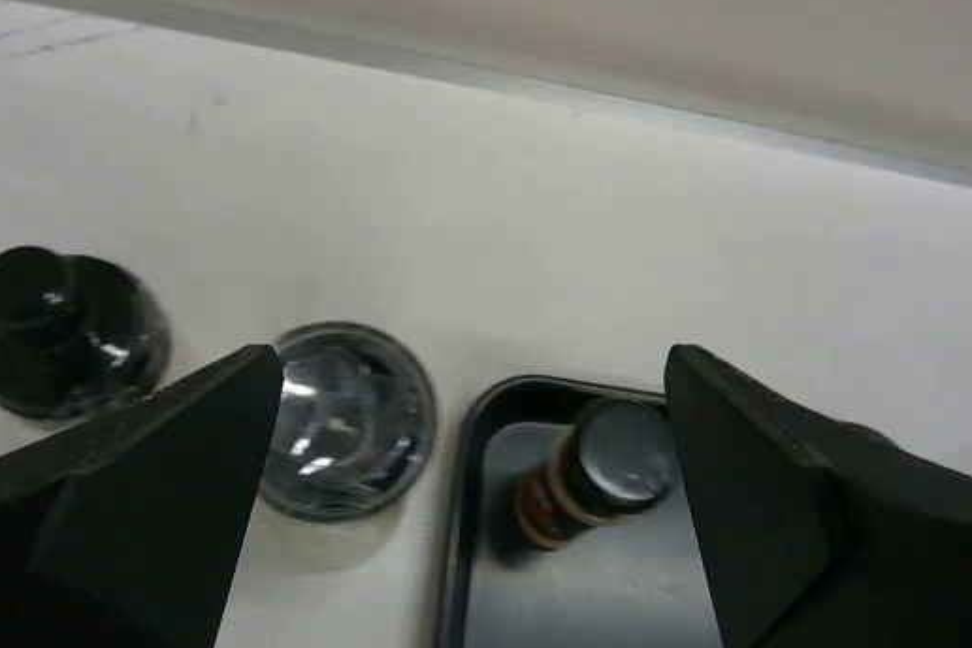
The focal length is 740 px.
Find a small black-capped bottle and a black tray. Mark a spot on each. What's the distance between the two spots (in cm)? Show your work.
Small black-capped bottle: pixel (613, 468), depth ≈ 25.6 cm
Black tray: pixel (592, 630), depth ≈ 33.1 cm
Offset across the image ≈ 9.3 cm
Depth offset = 33.1 - 25.6 = 7.5 cm
Total distance = √(offset across the image² + depth offset²) = √(9.3² + 7.5²) = 11.9 cm
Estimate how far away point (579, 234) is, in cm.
42.6
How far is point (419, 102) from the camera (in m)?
0.447
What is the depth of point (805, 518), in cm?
8.4
